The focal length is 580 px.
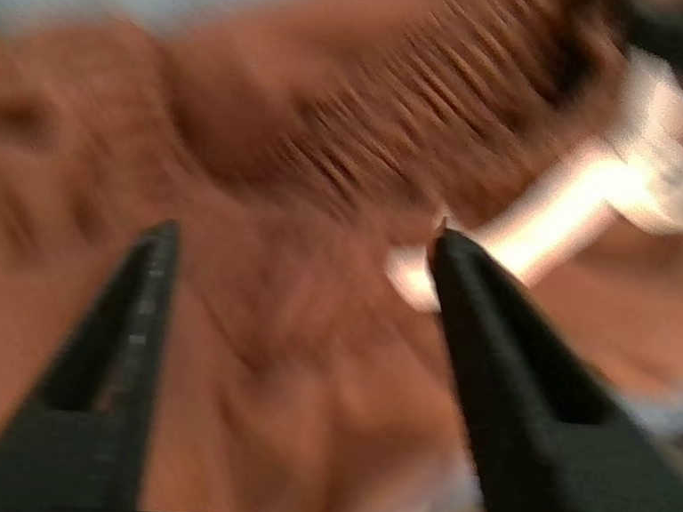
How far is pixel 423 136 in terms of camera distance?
205 mm

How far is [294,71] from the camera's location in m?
0.187

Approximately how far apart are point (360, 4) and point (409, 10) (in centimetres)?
1.7

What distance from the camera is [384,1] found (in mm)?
196

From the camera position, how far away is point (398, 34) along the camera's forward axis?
197 mm

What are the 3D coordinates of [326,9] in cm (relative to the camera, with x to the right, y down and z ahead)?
(-0.6, -8.2, 19.1)

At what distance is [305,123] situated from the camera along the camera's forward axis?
189 millimetres

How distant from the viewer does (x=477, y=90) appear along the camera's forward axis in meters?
0.209

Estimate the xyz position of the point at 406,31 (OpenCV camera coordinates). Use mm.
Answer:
(21, -75, 198)

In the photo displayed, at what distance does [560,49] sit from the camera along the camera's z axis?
0.708 feet

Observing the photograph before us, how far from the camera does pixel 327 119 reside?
191 mm

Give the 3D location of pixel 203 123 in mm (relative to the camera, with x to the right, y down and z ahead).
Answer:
(-45, -43, 181)

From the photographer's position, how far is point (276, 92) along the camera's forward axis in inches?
7.24
